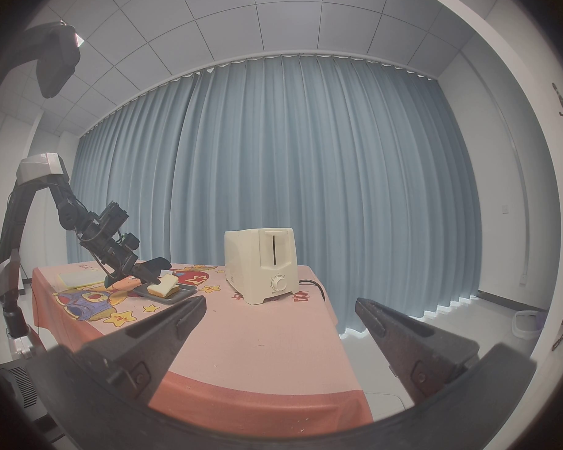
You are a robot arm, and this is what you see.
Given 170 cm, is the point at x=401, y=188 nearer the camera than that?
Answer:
yes
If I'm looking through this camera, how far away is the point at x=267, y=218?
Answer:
119.9 cm
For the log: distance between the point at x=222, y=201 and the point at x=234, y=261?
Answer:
97.1 cm
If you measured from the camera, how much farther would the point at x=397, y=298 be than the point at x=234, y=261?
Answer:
71.1 cm
